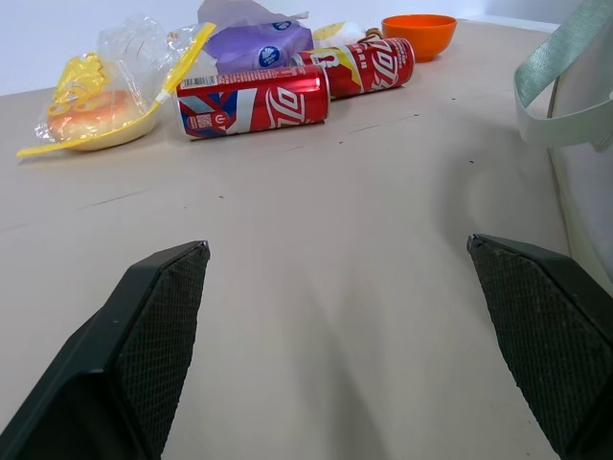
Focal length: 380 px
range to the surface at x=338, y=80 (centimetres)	40.5
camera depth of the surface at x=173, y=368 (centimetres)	7.4
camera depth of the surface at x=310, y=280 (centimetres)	20.1
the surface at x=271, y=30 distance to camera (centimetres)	41.5
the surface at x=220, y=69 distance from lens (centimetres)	39.9
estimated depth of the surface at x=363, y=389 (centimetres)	14.8
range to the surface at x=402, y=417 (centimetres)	13.7
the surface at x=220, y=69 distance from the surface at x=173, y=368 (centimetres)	38.6
